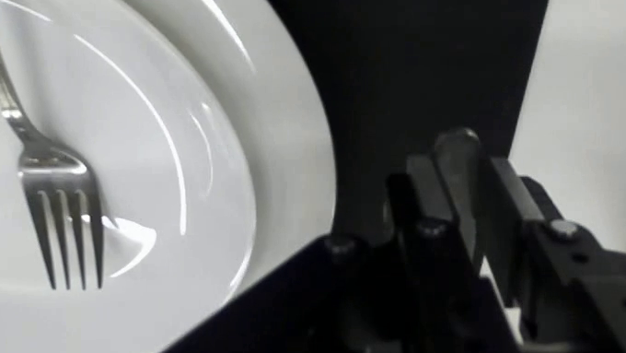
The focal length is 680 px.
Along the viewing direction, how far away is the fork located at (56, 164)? about 0.231 metres
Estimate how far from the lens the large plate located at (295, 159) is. about 0.220 metres
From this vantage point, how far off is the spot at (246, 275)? about 0.255 metres
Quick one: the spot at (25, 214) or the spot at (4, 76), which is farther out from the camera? the spot at (25, 214)
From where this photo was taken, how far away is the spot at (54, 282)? about 0.255 metres
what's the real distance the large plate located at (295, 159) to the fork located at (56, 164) about 0.081 metres
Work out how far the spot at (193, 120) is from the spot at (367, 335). about 0.113 metres
